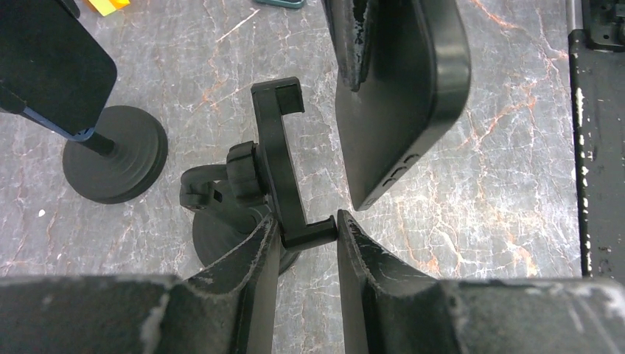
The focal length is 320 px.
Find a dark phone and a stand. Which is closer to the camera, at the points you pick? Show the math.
Dark phone: pixel (402, 57), depth ≈ 6.9 cm
Stand: pixel (113, 165), depth ≈ 33.6 cm
Comparison: 6.9 < 33.6
Closer to the camera: dark phone
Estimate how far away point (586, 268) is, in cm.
29.4
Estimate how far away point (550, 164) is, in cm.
32.3
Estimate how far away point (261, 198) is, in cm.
13.7
